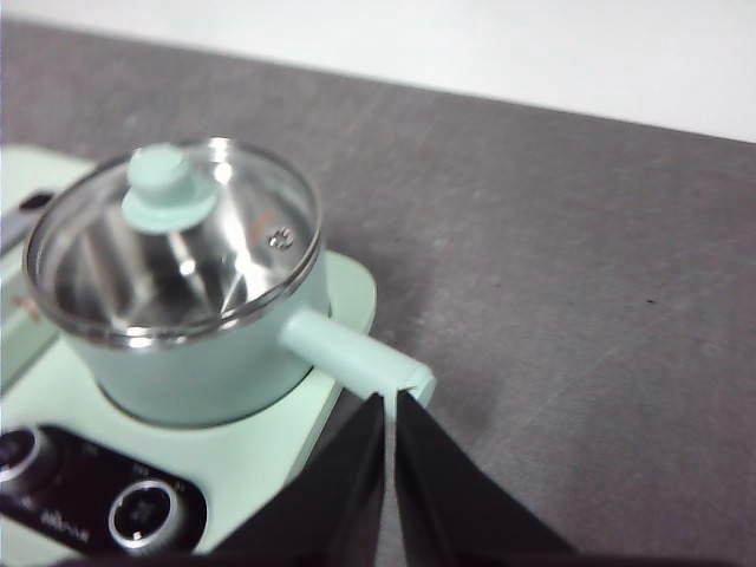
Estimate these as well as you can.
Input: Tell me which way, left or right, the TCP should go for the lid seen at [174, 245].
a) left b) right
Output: a)
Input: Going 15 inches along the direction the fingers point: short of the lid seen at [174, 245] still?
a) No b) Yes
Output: a)
